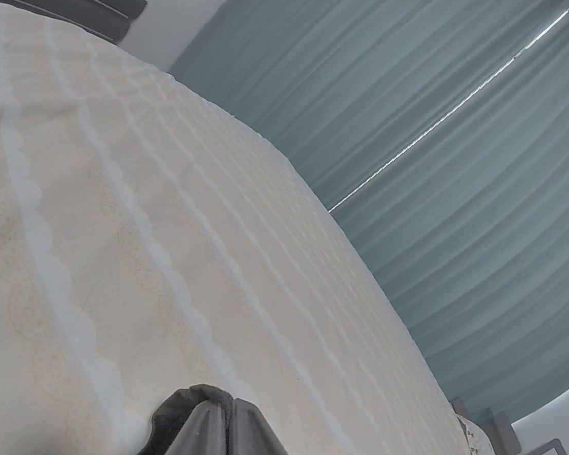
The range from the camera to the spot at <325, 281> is 452 mm.
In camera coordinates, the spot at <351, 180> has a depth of 1467 mm.
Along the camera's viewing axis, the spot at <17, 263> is 82 mm out.
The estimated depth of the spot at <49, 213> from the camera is 113 mm.
